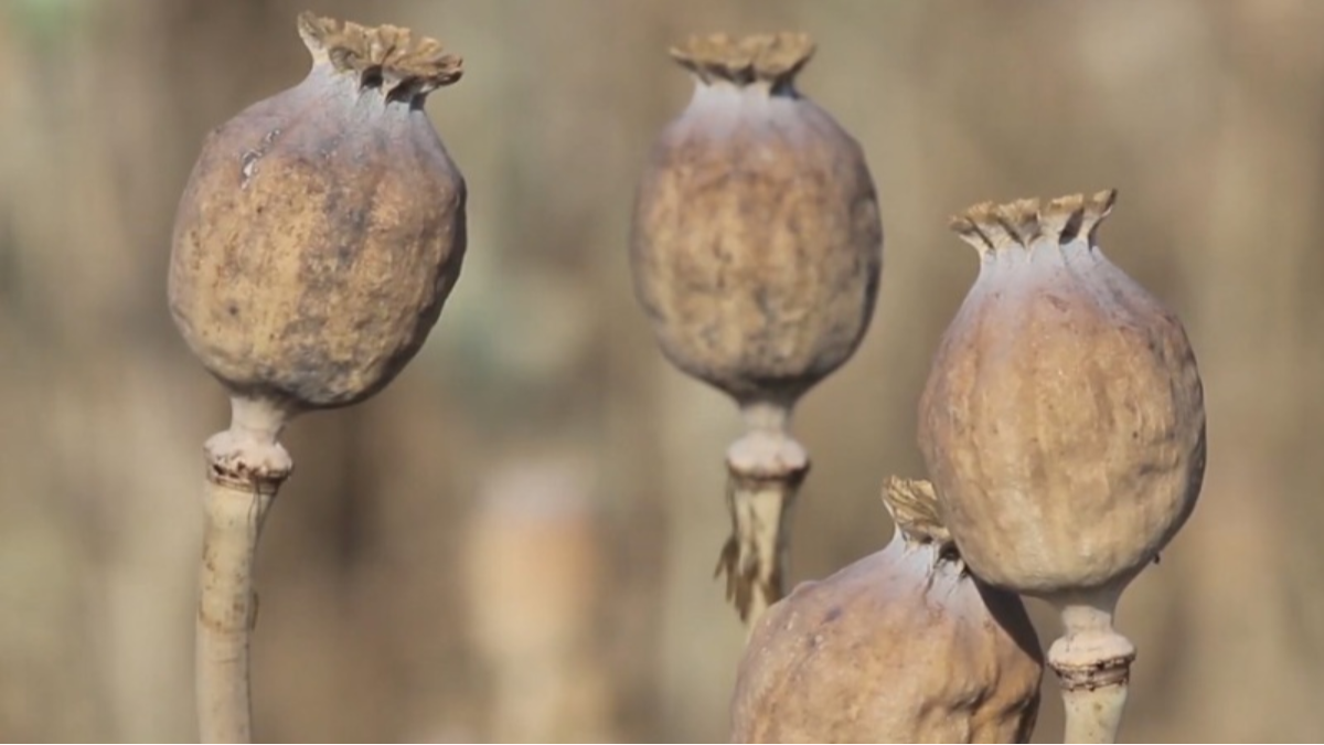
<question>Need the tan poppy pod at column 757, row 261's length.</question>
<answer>88 millimetres</answer>
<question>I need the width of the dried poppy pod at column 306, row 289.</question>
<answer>37 millimetres</answer>
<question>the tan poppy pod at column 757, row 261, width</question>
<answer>38 millimetres</answer>
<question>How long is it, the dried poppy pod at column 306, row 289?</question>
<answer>102 millimetres</answer>
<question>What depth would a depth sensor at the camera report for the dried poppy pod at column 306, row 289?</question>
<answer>584 millimetres</answer>
